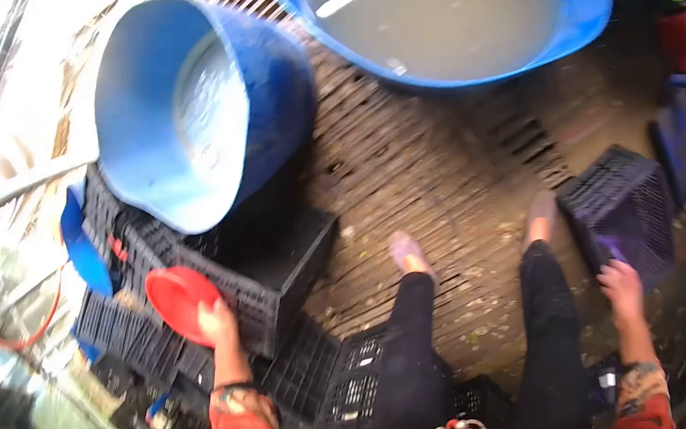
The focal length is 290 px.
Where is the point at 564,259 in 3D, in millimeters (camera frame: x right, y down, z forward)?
(745, 156, 745)

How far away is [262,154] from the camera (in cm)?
56.5

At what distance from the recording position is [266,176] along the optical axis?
2.067ft

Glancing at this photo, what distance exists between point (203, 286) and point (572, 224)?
1.029m

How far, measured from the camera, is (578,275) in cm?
75.6

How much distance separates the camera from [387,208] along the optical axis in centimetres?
90.1

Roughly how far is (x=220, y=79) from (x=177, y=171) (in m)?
0.346

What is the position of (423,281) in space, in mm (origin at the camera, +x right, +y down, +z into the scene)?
(229, 193, 783)

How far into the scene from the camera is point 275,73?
55.7cm

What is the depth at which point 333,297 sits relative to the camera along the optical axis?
1.083 meters

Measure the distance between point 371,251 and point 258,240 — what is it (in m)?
0.410

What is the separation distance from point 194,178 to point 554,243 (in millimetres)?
1204

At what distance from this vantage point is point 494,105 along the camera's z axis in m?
0.678

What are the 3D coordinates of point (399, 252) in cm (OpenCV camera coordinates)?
(18.2, 12.4, 89.9)

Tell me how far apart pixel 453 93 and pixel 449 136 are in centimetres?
13.0

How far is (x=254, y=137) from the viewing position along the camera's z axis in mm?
504

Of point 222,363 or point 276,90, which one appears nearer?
point 222,363

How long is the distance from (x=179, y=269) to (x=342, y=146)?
573 millimetres

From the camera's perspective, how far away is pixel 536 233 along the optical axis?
2.349 feet
